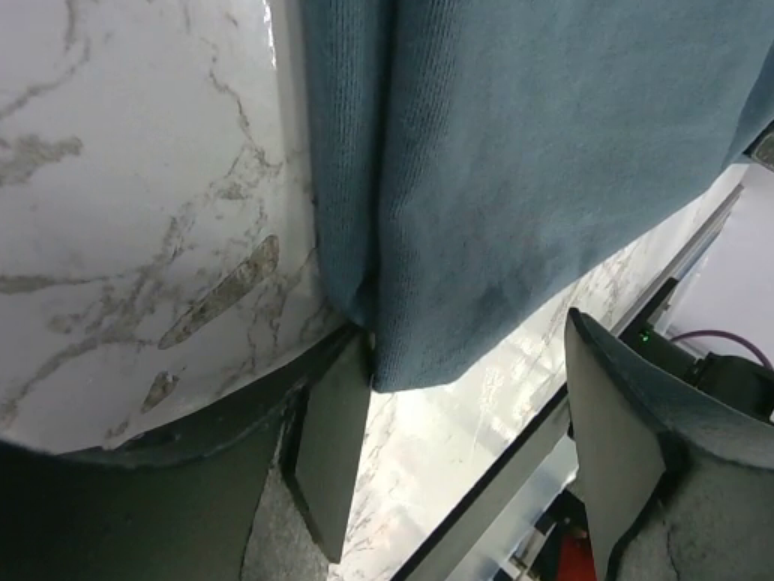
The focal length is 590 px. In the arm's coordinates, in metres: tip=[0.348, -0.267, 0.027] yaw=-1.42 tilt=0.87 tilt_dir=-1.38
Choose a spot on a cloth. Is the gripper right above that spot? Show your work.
Cloth: pixel (543, 63)
Spot straight below the gripper: (458, 319)
Gap right in the image ≈ 0.036 m
Gap up in the image ≈ 0.054 m
Image right, in the arm's axes = (cos(yaw), sin(yaw)) = (cos(-1.42), sin(-1.42)) = (0.150, -0.989)
Image up, in the arm's axes = (-sin(yaw), cos(yaw)) = (0.989, 0.150)
Move = gap right * image right + gap up * image up = 0.036 * (0.150, -0.989) + 0.054 * (0.989, 0.150) = (0.059, -0.028) m
New position = tip + move = (0.348, -0.267) + (0.059, -0.028) = (0.407, -0.295) m
Distance to move = sqrt(0.059^2 + (-0.028)^2) = 0.065 m
Lined up (within 0.02 m)? 0.065 >= 0.02, so no
